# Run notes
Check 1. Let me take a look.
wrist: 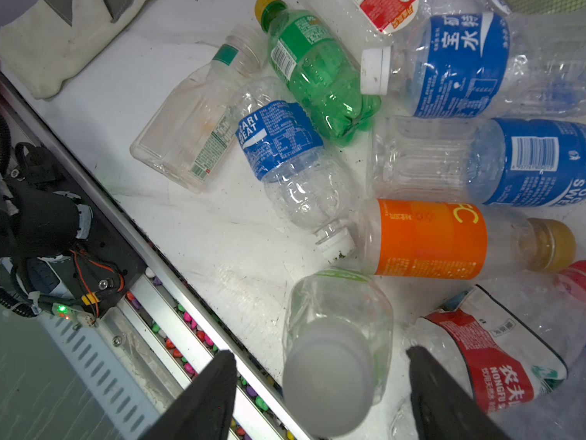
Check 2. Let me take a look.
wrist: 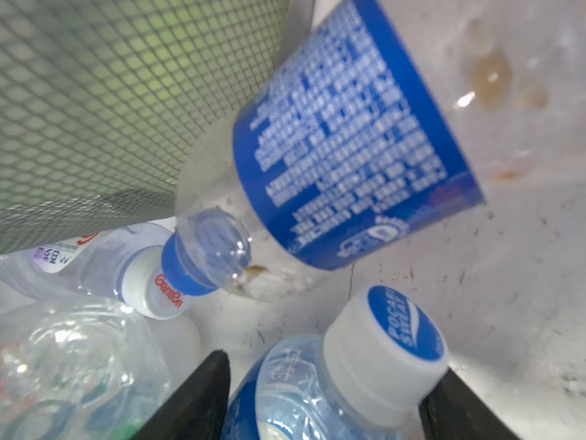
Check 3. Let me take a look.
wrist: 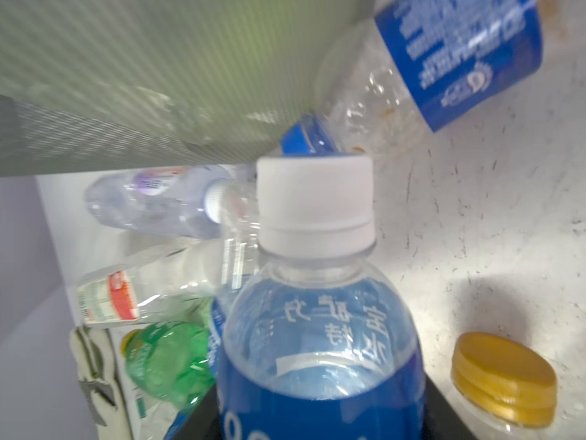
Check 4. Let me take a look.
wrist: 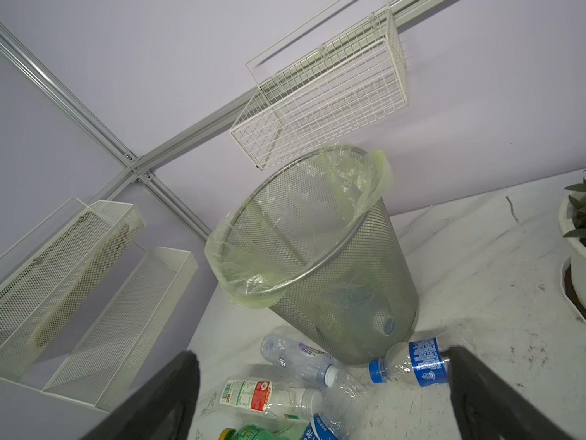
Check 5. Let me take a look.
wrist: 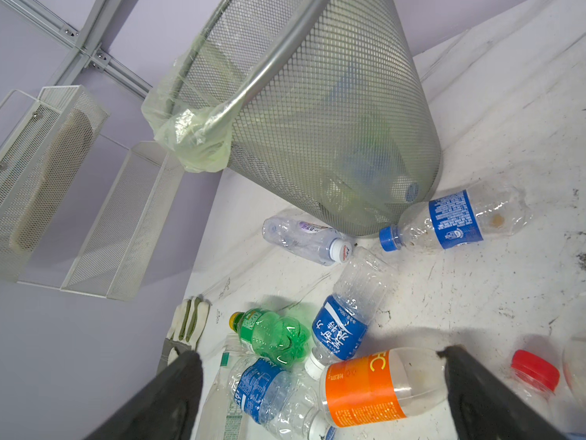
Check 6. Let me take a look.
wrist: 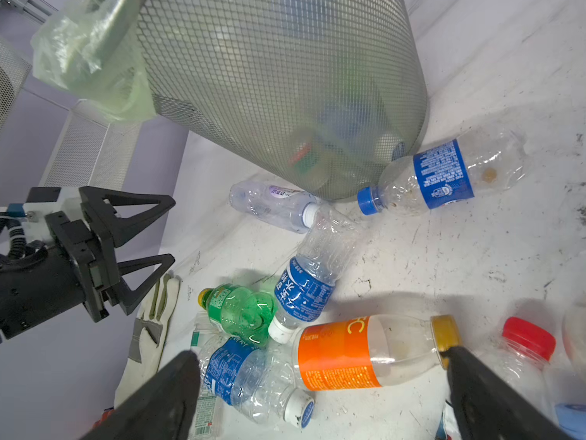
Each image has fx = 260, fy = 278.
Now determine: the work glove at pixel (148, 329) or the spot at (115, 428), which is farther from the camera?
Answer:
The work glove at pixel (148, 329).
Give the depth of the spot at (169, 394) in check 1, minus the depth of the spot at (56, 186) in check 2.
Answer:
191 mm.
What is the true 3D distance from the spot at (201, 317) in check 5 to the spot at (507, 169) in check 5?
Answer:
619 mm.
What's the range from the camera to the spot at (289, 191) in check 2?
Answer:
57 mm.
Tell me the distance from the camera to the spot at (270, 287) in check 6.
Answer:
406 mm.
